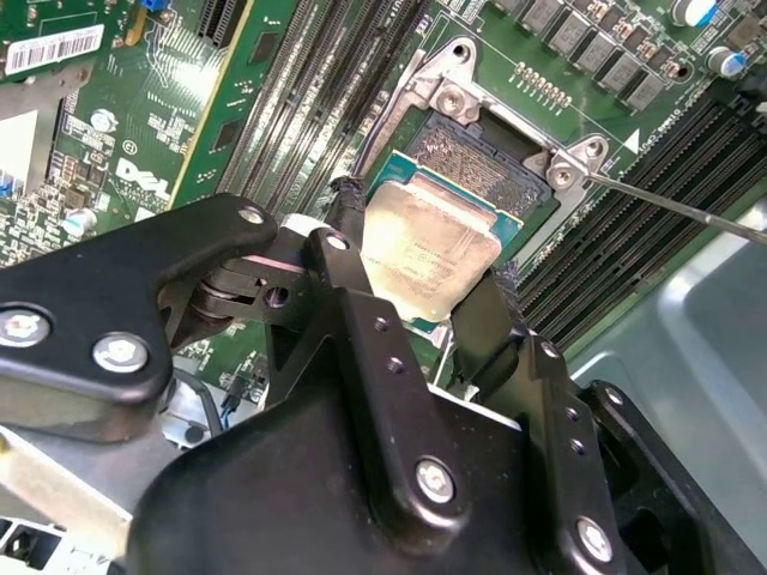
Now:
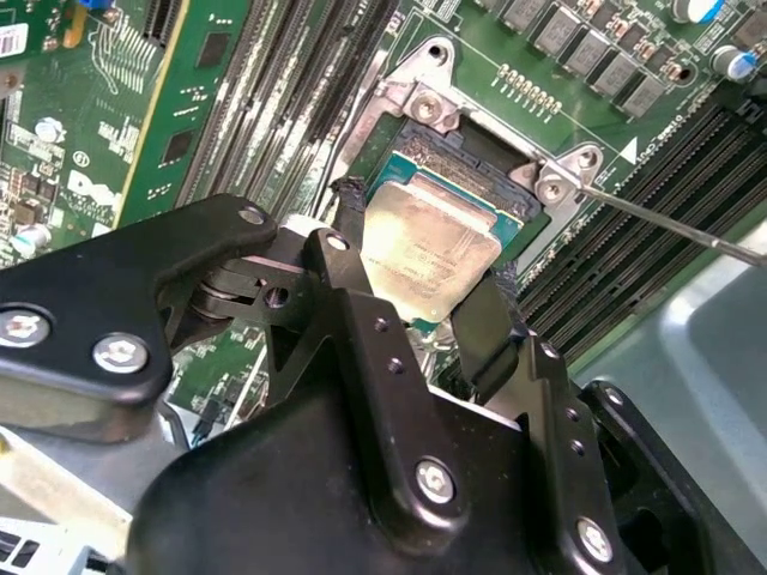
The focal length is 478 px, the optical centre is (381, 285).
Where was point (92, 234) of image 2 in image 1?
[135, 218]
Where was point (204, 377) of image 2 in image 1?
[233, 354]
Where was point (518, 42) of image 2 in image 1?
[534, 42]
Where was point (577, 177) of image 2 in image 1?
[584, 165]
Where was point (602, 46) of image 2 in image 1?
[609, 46]
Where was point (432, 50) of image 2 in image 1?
[456, 49]
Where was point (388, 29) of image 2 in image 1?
[418, 30]
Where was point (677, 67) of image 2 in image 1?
[676, 66]
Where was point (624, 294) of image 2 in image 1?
[627, 273]
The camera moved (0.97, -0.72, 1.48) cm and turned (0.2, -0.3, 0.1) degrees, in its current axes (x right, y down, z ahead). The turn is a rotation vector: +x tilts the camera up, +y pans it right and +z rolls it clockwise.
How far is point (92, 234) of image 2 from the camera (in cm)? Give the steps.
In image 1: (135, 218)
Lens distortion: small
With the camera's turn undone = (135, 218) rotated by (-0.2, 0.3, -0.1) degrees = (138, 220)
Shift in x = 138 - 92 = 46 px
Pixels from centre = 138 - 381 = -243 px
Depth = (focal length * move right - pixels from centre * move ahead) / shift = (478 * 0.97 - (-243) * 1.48) / 46 = (463.66 - (-359.64)) / 46 = 823.3 / 46 = 17.9 cm
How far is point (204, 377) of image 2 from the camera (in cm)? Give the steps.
In image 1: (233, 354)
Lens distortion: small
With the camera's turn undone = (233, 354) rotated by (-0.2, 0.3, -0.1) degrees = (236, 356)
Shift in x = 236 - 204 = 32 px
Pixels from centre = 236 - 381 = -145 px
Depth = (focal length * move right - pixels from centre * move ahead) / shift = (478 * 0.97 - (-145) * 1.48) / 32 = (463.66 - (-214.6)) / 32 = 678.26 / 32 = 21.2 cm
